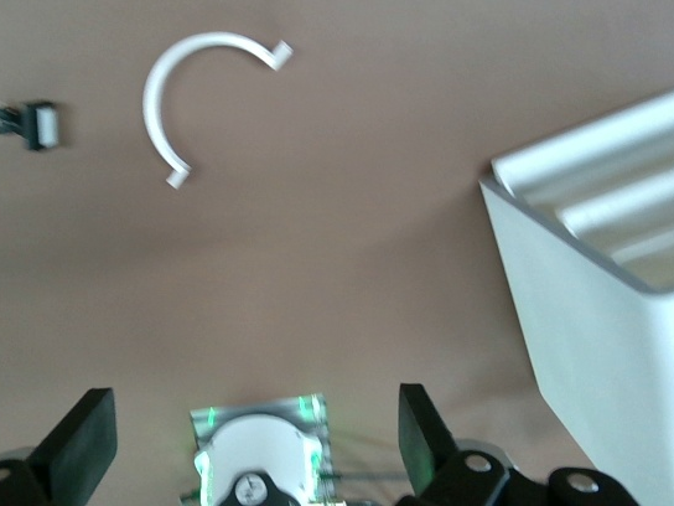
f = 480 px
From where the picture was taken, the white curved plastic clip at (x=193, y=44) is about 49.8 centimetres away.
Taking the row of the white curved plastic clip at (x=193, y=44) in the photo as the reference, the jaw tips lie below it.
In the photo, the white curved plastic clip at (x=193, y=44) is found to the left of the gripper.
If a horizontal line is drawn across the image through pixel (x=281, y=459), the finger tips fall above it.
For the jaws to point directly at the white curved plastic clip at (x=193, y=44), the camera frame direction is up.
